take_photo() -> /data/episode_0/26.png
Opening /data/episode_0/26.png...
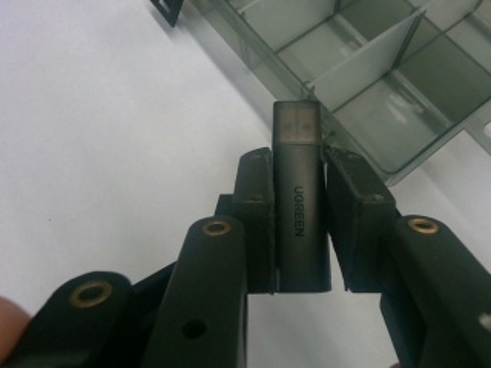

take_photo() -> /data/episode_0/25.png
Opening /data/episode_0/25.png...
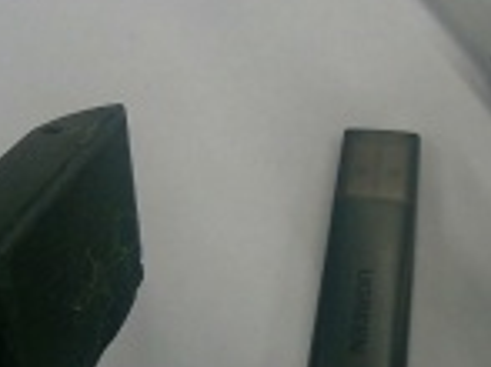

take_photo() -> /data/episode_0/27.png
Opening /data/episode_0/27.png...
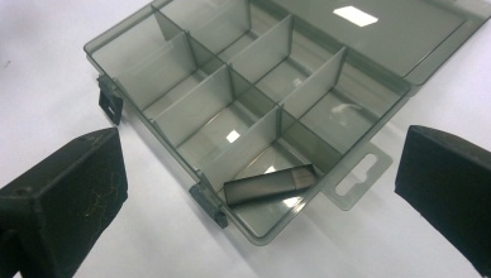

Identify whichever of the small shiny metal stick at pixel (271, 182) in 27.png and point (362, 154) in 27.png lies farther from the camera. the small shiny metal stick at pixel (271, 182) in 27.png
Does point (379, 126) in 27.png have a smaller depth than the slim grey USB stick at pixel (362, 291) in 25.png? no
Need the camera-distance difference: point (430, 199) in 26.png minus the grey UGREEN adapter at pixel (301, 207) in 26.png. approximately 5.9 centimetres
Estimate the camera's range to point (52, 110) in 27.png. approximately 23.4 centimetres
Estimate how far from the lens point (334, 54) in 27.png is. approximately 19.5 centimetres
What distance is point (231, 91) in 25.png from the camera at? approximately 16.2 centimetres
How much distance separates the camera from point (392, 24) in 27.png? approximately 23.8 centimetres
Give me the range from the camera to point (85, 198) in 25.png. approximately 8.8 centimetres
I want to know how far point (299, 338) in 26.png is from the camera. approximately 14.3 centimetres
